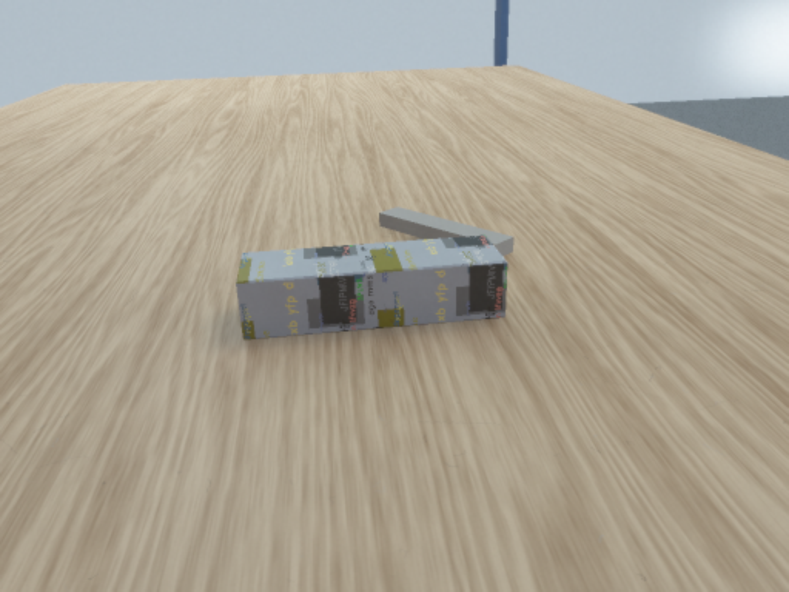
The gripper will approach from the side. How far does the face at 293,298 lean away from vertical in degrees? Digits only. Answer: 0
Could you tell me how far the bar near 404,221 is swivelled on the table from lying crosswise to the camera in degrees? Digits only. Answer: 45
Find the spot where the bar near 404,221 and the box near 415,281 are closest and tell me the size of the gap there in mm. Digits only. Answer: 40
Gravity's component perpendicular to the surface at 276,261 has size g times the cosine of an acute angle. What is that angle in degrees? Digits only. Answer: 0
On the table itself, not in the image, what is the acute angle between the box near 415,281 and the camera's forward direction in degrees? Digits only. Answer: 83
